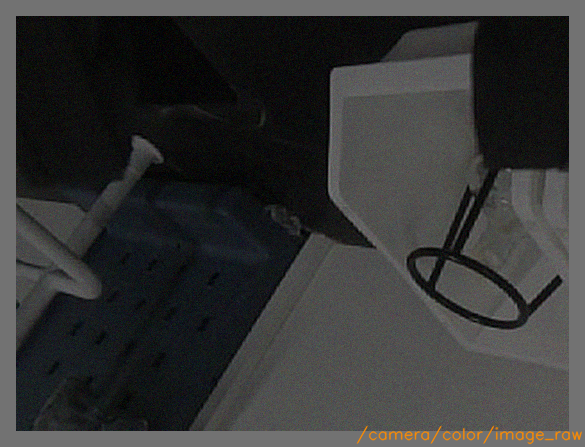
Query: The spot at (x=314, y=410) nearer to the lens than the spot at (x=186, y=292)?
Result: Yes.
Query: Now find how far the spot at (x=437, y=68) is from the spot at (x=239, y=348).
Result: About 47.2 cm, straight-line.
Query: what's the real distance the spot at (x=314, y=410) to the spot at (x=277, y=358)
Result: Straight line: 8.7 cm.
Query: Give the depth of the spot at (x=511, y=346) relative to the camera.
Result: Maybe 63.4 cm.
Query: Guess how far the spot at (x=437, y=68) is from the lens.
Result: About 47.8 cm from the camera.
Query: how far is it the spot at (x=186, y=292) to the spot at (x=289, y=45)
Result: ~39.1 cm
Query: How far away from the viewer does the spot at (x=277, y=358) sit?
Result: 91.4 cm.
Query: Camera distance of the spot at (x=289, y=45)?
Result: The depth is 68.6 cm.
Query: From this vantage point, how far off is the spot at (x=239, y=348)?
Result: The spot at (x=239, y=348) sits about 88.3 cm away.
